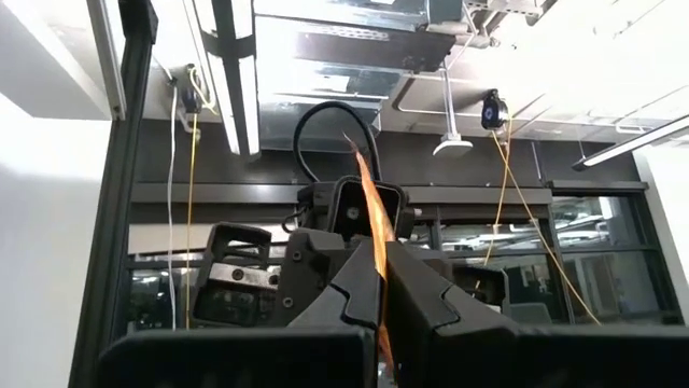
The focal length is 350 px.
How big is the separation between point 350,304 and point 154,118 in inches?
177.79

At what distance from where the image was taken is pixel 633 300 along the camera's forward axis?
174.08 inches

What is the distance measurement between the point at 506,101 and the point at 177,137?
3722 mm

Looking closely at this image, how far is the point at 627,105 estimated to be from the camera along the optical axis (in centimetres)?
380.6

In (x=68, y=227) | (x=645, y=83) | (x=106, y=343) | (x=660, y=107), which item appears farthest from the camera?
(x=660, y=107)

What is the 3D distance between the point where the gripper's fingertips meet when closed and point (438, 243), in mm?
4261

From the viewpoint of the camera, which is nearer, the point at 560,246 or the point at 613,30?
the point at 613,30

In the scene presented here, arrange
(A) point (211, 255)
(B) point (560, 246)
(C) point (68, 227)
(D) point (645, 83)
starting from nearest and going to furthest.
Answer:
(A) point (211, 255), (C) point (68, 227), (D) point (645, 83), (B) point (560, 246)

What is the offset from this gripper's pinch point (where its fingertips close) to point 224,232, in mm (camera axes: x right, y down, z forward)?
(-84, 3, 91)

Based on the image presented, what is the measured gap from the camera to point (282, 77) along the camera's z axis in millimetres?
2833

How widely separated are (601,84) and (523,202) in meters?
1.600

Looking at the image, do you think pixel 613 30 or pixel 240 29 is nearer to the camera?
pixel 240 29

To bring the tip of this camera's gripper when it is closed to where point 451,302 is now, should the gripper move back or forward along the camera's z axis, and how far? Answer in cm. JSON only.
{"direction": "back", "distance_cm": 4.3}

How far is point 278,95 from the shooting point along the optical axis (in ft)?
10.094

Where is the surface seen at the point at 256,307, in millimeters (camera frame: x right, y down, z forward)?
(-54, 64, 197)

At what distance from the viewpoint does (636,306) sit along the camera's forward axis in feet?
14.444

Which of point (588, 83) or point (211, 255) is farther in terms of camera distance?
point (588, 83)

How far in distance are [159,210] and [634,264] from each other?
5.987 meters

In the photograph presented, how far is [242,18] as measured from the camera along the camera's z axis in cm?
132.4

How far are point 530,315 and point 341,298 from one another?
4.578m

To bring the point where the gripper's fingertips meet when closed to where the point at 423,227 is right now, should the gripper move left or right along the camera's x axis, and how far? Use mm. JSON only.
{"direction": "right", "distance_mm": 865}

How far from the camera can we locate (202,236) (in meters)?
3.842

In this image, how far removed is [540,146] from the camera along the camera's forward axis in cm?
477.0

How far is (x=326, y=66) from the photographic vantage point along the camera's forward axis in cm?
268.6

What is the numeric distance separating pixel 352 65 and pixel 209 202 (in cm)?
227.0

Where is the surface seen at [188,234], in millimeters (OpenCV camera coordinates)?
(-1781, 438, 3801)

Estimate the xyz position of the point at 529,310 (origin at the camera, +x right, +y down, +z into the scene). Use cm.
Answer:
(205.3, 134.7, 400.5)
